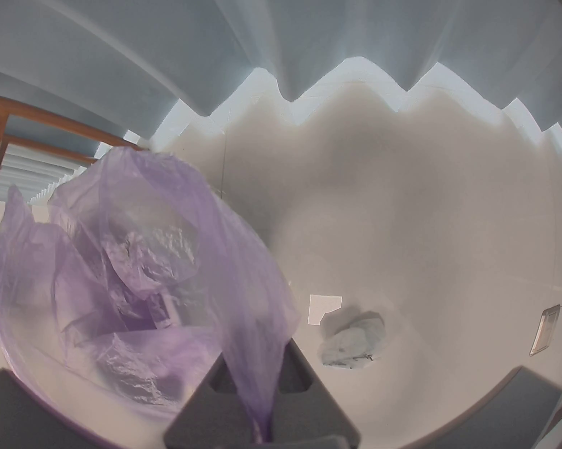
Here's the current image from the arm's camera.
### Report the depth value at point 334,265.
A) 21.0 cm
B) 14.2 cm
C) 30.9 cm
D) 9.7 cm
C)

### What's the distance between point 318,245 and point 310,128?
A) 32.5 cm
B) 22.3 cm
B)

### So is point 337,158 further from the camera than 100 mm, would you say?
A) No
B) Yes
B)

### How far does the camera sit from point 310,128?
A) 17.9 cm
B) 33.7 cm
B)

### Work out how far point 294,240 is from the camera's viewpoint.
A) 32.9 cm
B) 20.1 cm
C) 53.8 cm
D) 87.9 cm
A)

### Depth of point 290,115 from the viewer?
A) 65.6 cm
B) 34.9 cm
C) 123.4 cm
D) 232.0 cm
B)

